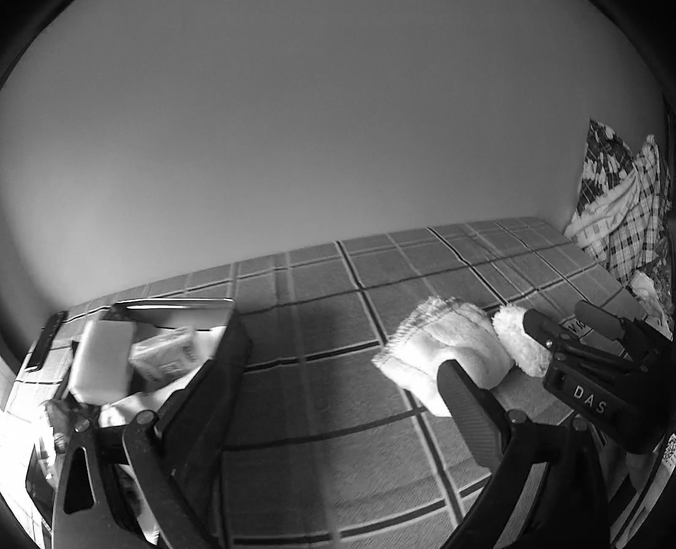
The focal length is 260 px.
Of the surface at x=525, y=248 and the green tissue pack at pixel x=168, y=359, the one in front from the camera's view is the green tissue pack at pixel x=168, y=359.
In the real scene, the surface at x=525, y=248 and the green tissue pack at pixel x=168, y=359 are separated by 19.9 inches, point to point.
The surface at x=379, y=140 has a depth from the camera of 12.3 inches.
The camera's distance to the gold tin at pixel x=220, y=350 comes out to 7.1 inches.
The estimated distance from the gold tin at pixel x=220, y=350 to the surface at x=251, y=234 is 8.7 inches.
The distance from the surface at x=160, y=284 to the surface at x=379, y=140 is 15.6 inches.
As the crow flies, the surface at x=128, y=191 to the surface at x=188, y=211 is 4.2 inches.
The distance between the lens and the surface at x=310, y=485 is 5.4 inches.
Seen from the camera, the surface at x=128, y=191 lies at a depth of 10.6 inches.
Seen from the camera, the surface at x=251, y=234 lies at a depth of 14.1 inches.
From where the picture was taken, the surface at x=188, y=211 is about 12.4 inches away.
